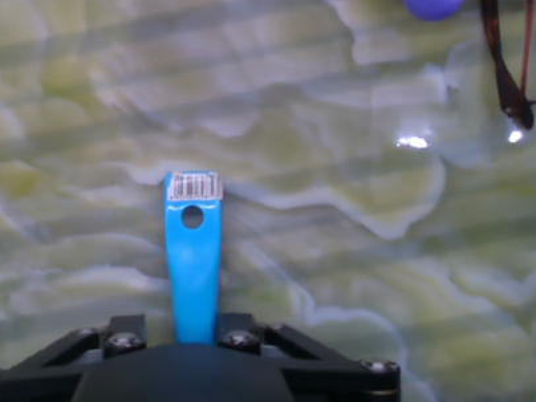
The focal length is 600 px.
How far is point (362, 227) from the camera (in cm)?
27.0
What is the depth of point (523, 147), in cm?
26.8
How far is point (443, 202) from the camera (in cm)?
27.0
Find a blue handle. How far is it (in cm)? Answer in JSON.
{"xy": [194, 187], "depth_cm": 25.6}
